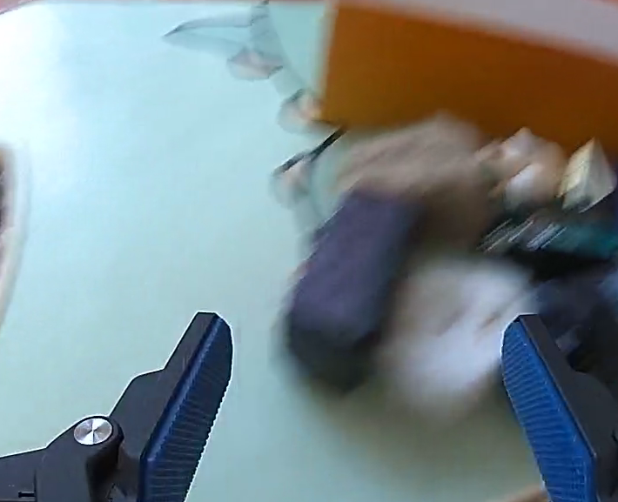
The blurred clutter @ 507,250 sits 7 inches from the camera.
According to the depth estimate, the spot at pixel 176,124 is 9 inches from the camera.
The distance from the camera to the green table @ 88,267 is 7 inches.
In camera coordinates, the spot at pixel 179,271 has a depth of 8 inches.
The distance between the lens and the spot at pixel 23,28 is 11 inches.
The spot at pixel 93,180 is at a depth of 8 inches.
